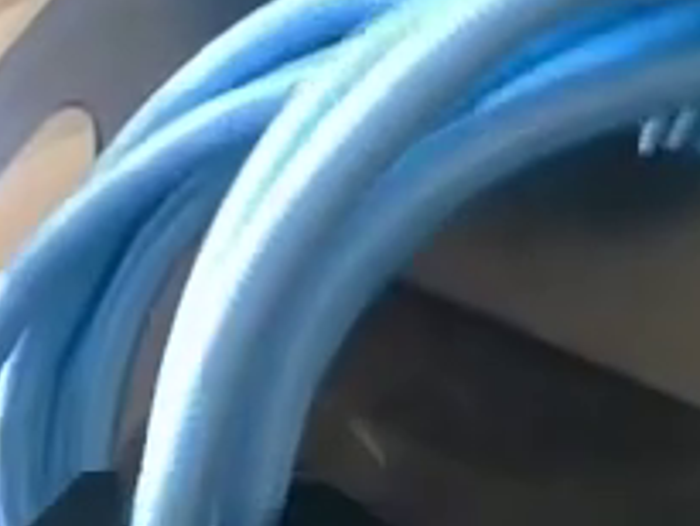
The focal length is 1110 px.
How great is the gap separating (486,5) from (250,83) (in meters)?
0.027

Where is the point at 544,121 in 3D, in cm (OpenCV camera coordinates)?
(1.5, -1.1, 9.7)

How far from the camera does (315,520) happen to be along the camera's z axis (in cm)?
9.4

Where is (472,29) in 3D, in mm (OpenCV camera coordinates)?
(9, -18, 93)

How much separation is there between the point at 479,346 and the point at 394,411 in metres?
0.020

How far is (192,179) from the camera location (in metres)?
0.111

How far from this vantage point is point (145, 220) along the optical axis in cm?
11.2

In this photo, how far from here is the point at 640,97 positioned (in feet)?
0.322

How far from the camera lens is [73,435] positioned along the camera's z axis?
0.115m

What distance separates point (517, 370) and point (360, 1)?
4.20 inches

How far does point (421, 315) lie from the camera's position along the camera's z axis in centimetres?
21.0

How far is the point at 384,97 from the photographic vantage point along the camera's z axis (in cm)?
9.2

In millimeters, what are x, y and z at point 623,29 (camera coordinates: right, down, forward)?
(21, -19, 99)

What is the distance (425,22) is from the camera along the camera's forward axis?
0.312 ft

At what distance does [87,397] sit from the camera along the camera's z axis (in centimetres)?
11.5
